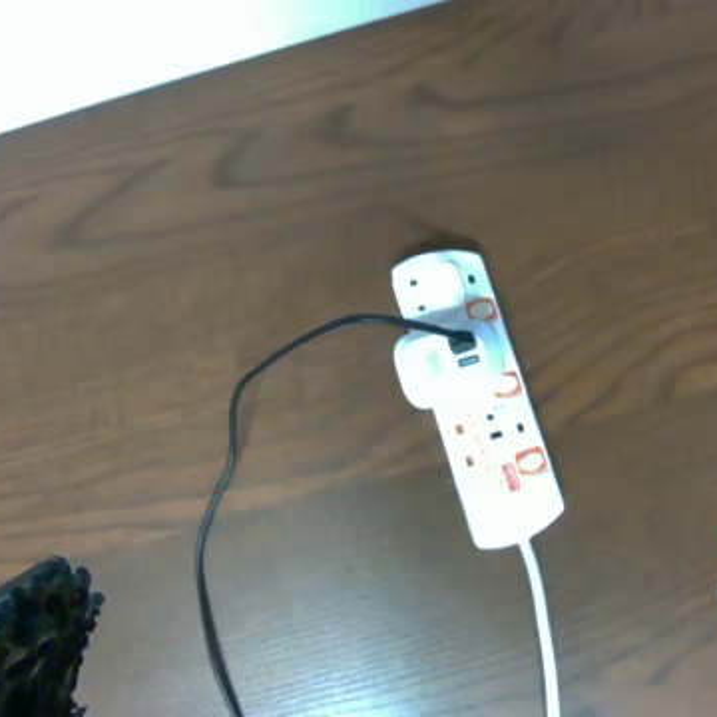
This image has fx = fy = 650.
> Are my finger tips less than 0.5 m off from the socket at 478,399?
Yep.
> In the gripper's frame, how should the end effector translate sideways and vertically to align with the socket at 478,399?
0.063 m to the right, 0.140 m down.
